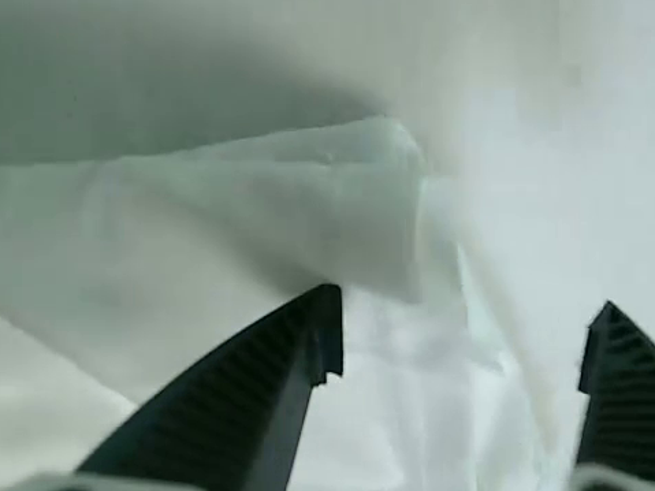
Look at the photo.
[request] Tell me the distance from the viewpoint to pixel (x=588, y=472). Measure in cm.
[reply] Roughly 7.7 centimeters
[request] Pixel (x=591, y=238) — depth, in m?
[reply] Roughly 0.156 meters
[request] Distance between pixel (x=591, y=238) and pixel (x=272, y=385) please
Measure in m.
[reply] Roughly 0.096 meters
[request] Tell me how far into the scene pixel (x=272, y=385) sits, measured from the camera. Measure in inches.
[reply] Roughly 4.1 inches
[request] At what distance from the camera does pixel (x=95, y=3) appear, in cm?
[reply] Roughly 13.5 centimeters
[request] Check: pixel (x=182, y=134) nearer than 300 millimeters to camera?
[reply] Yes
